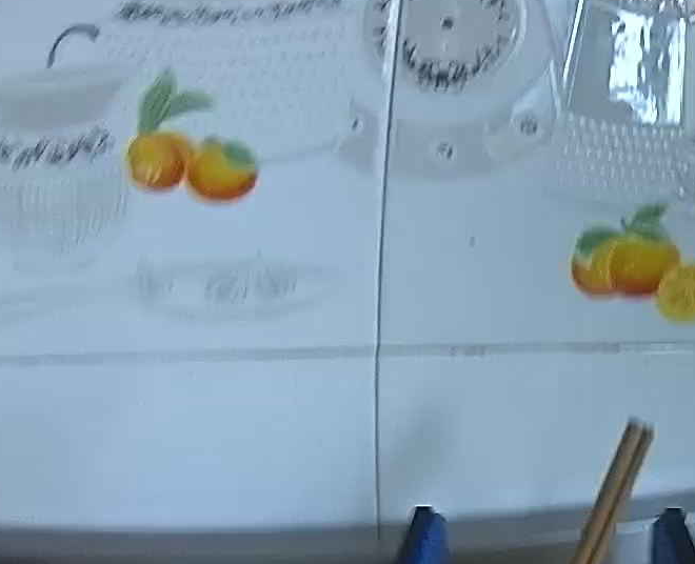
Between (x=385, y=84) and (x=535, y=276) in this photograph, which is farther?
(x=535, y=276)

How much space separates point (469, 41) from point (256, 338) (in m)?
0.176

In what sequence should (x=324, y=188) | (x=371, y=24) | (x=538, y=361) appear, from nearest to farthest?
(x=371, y=24) → (x=324, y=188) → (x=538, y=361)

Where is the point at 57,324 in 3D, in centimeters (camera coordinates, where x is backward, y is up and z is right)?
(-32.1, -1.7, -15.6)

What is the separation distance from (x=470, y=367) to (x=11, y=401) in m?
0.262

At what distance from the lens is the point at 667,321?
336 mm

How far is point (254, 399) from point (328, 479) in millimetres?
64

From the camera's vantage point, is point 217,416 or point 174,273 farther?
point 217,416

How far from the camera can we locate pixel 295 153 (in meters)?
0.303

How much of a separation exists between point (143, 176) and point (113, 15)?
0.080 meters

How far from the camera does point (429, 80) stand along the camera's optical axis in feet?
0.969

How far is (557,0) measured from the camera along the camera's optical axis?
0.285 metres

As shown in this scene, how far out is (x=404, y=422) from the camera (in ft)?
1.137

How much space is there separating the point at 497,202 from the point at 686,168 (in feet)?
0.350

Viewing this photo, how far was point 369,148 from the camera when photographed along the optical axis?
11.97 inches

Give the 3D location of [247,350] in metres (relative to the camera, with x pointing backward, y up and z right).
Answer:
(-0.330, -0.034, -0.052)

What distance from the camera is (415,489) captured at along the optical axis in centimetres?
35.9

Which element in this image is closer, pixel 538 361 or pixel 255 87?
pixel 255 87

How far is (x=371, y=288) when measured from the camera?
32.4 cm

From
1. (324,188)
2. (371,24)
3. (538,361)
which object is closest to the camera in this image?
(371,24)

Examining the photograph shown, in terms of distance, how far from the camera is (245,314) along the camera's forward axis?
12.77 inches

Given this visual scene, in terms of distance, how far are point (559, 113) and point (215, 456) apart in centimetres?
25.4

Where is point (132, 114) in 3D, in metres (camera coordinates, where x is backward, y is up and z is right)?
(-0.293, 0.080, -0.107)
